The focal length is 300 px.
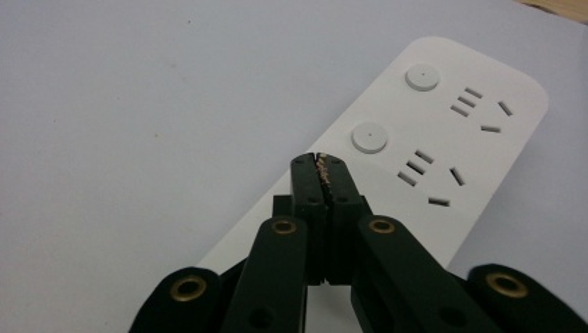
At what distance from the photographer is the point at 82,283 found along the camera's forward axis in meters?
0.139

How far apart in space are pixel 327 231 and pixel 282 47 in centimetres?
15.7

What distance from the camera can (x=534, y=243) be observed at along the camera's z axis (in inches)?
5.26

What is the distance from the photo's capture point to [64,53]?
21.7cm

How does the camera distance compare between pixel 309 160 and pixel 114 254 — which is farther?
pixel 114 254

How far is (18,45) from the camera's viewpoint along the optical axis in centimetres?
22.5

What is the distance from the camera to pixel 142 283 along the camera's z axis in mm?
137

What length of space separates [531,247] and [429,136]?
6.9 centimetres

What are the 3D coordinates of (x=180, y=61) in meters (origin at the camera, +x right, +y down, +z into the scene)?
(-0.076, -0.071, 0.204)

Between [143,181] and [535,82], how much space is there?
19.9 centimetres

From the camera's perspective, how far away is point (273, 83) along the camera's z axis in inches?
7.41

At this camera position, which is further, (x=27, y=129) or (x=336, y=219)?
(x=27, y=129)

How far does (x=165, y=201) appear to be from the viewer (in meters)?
0.155

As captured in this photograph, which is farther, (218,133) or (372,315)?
(218,133)

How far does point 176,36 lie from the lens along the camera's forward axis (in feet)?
0.711

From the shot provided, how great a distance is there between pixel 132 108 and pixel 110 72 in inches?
1.61

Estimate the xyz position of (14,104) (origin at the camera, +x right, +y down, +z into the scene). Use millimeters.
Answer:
(-182, -40, 196)

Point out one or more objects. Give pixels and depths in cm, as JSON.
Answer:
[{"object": "white power strip", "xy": [444, 149], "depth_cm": 12.5}]
